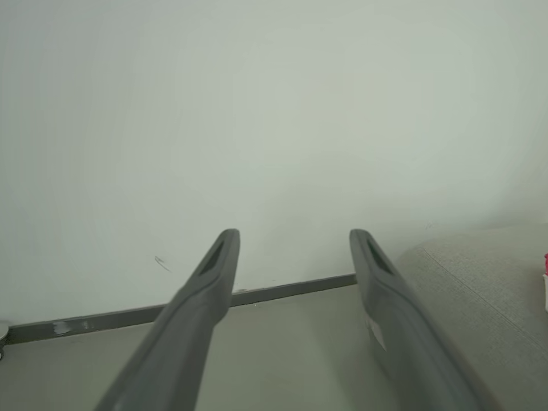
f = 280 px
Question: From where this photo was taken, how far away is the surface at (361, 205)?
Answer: Close to 755 millimetres.

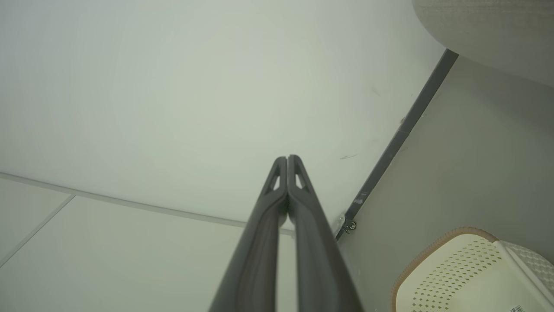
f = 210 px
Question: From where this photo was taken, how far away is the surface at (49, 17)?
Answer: Close to 561 millimetres.

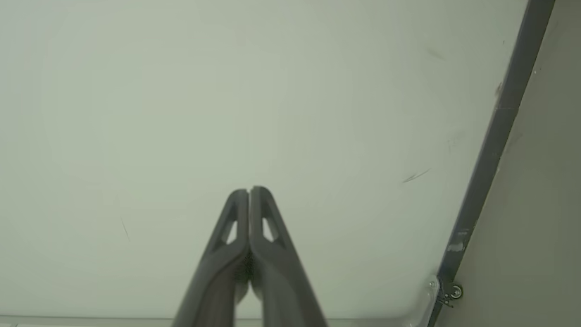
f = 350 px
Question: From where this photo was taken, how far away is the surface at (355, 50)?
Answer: Close to 704 millimetres.

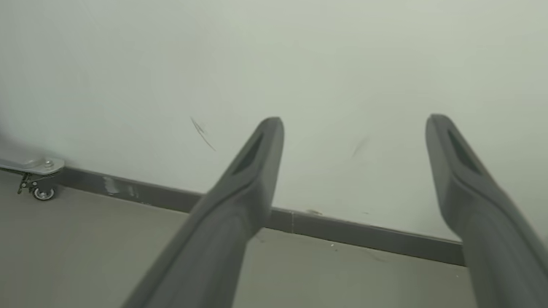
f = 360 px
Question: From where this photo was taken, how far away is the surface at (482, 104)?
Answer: Close to 452 millimetres.

